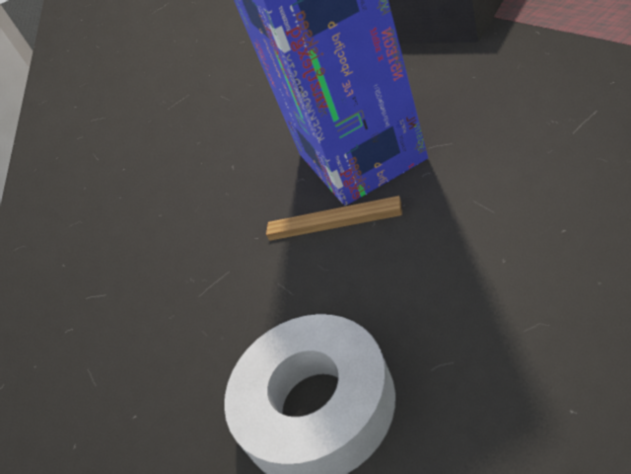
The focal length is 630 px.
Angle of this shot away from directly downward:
49 degrees
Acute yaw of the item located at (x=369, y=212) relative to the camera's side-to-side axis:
4 degrees
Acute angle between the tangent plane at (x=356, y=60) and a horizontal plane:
90 degrees
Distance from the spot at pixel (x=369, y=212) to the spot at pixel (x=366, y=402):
0.13 meters
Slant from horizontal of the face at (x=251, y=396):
0 degrees
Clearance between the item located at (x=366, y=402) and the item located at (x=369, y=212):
0.08 meters
